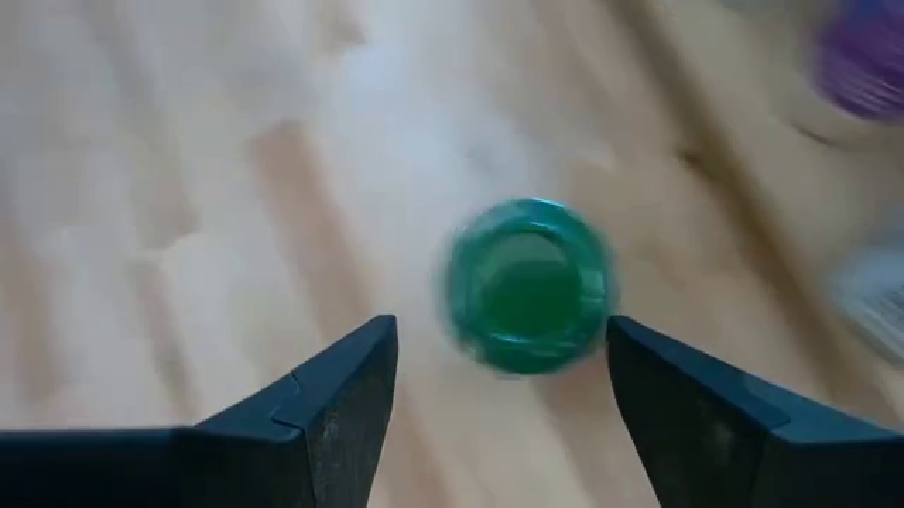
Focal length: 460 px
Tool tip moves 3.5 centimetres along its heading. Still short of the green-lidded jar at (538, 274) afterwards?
No
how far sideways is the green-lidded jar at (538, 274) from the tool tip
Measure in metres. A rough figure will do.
right 0.01
